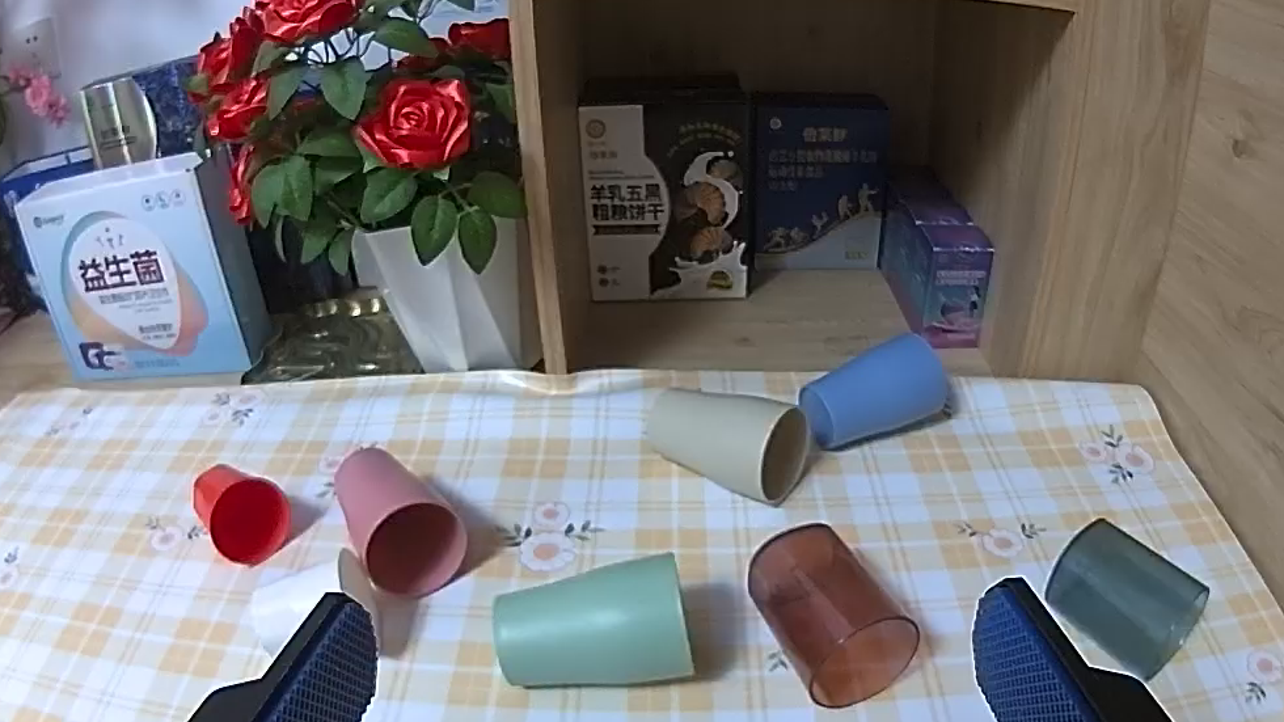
**Question:** Moving the pink cup at pixel 385,497 horizontally to reach the green cup at pixel 611,627: right or left?
a: right b: left
**Answer:** a: right

**Question:** The beige cup at pixel 748,443 is the target. Which way does the vase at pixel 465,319 have to move in the image to reach it, right or left?
a: right b: left
**Answer:** a: right

**Question:** Tell me whether the green cup at pixel 611,627 needs to go down or up in the image to reach the beige cup at pixel 748,443.
a: up b: down
**Answer:** a: up

